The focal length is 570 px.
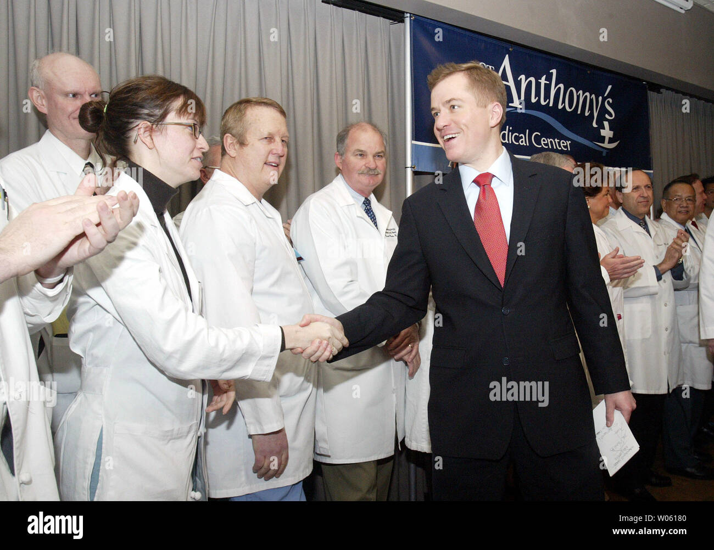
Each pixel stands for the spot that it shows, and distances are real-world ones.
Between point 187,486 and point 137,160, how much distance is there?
92 cm

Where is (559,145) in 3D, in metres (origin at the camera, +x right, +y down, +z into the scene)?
(1.60, -1.02, 4.50)

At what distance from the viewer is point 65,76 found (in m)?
2.16

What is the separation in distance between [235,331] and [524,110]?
11.1 ft

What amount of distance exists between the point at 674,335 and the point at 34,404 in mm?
3753

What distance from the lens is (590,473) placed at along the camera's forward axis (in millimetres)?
1632

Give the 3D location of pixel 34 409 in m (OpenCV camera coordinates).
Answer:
(-0.68, 0.28, 1.21)

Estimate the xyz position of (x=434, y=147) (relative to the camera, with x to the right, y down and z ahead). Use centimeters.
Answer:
(49, -81, 362)

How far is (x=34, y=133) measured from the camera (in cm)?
243

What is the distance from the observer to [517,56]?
4234mm

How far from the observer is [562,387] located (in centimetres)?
164

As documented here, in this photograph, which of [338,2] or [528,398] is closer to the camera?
[528,398]

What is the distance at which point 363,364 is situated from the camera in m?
2.48

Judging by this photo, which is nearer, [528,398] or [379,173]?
[528,398]

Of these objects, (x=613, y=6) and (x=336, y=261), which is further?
(x=613, y=6)

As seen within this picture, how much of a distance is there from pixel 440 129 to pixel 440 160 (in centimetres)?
179

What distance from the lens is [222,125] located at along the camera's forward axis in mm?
2346

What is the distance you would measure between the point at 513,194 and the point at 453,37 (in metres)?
2.42

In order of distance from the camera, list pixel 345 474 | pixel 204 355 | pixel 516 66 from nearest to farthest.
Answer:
pixel 204 355 → pixel 345 474 → pixel 516 66

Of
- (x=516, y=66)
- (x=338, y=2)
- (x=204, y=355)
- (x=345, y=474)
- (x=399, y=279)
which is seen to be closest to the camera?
(x=204, y=355)

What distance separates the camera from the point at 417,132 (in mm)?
3527

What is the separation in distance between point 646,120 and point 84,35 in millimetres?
4902

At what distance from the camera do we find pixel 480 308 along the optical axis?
1.67 metres
